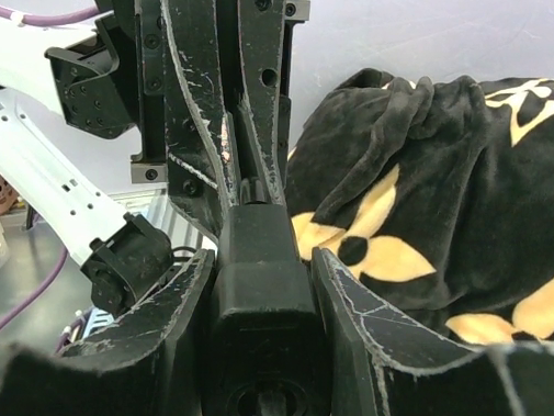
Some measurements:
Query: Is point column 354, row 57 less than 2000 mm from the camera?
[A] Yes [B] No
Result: [A]
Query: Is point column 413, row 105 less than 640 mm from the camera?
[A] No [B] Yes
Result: [B]
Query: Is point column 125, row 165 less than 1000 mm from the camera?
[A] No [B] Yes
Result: [B]
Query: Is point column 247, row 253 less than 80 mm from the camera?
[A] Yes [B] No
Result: [B]
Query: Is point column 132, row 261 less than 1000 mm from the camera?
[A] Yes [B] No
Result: [A]
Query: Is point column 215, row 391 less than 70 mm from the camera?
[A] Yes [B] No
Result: [B]
